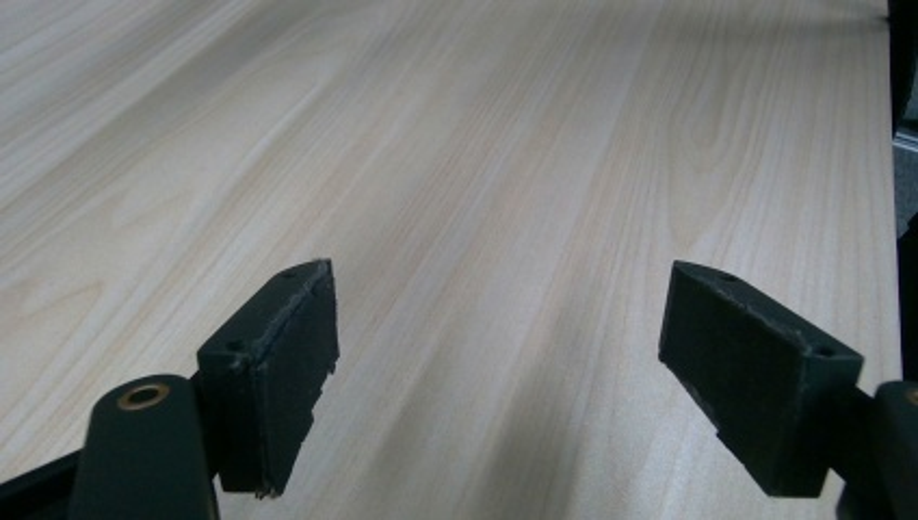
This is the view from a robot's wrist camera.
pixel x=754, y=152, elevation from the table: 0.0 cm
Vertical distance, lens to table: 13.6 cm
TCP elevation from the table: 3.5 cm
